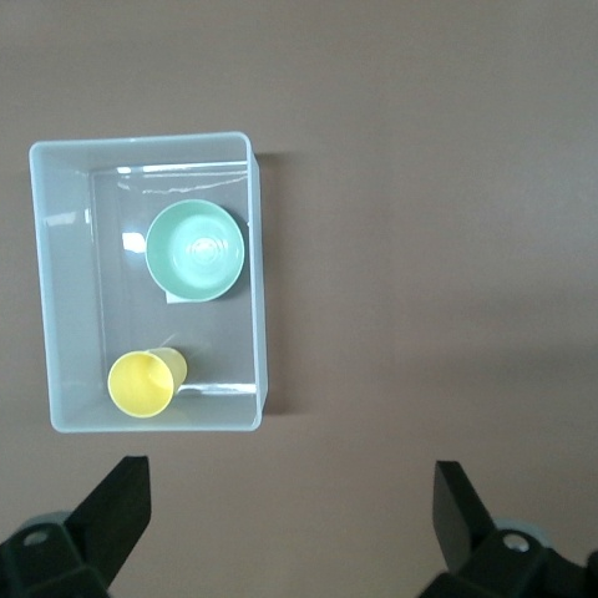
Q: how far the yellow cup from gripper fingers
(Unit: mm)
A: About 445 millimeters.
